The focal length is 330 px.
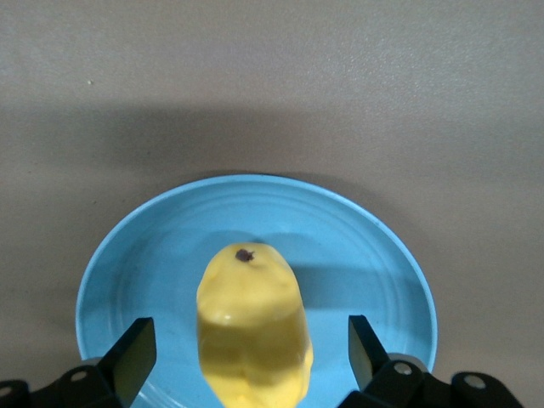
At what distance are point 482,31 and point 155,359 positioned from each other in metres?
0.216

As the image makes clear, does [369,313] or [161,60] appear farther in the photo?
[369,313]

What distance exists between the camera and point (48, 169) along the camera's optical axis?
0.181m

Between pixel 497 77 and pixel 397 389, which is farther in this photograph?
pixel 497 77

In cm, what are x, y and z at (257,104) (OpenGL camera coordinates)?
(-0.8, 5.1, -16.7)

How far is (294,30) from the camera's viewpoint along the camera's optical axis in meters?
0.156

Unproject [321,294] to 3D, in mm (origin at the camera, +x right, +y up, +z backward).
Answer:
(27, -51, -189)

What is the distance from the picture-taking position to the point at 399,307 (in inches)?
7.16

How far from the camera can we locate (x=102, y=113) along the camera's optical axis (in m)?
0.171

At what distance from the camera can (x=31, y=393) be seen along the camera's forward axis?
104mm

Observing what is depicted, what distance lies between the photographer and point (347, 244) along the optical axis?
176 mm

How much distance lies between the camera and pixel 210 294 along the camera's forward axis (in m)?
0.143

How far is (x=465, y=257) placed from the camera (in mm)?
186

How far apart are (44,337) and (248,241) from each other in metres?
0.156

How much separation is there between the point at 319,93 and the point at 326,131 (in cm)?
1.9

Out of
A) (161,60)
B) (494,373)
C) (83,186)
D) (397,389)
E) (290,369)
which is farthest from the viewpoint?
(494,373)

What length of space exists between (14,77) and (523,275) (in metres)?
0.297

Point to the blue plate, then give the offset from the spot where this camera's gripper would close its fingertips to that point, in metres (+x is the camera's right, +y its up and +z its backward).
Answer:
(365, 256), offset (0.060, 0.032, -0.013)
